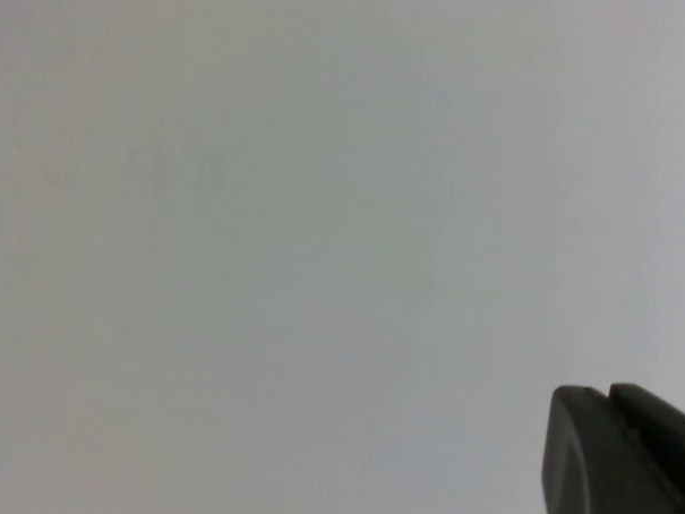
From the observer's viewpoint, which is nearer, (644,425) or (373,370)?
(644,425)

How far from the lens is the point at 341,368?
46.3 cm

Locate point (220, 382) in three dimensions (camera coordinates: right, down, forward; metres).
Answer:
(-0.083, 0.085, 0.465)

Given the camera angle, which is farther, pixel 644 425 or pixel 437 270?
pixel 437 270

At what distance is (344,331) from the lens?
0.458m

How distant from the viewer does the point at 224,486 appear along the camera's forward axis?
0.480m

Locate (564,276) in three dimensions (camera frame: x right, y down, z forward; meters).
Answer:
(0.146, 0.013, 0.454)

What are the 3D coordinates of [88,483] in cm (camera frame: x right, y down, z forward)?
(-17.7, 15.9, 47.7)

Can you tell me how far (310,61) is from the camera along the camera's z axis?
1.388 feet

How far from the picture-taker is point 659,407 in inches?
3.98

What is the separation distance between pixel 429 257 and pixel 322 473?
171mm

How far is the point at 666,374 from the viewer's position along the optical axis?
470 mm

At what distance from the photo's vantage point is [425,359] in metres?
0.463

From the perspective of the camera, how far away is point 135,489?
0.479 m

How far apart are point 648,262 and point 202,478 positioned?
0.335 m

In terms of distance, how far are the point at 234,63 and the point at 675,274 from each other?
1.034 ft

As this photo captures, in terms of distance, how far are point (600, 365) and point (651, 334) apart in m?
0.039

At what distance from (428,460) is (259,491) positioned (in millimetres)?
121

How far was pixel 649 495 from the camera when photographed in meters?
0.077

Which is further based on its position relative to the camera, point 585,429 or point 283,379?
point 283,379

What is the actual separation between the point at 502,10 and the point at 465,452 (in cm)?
29.2
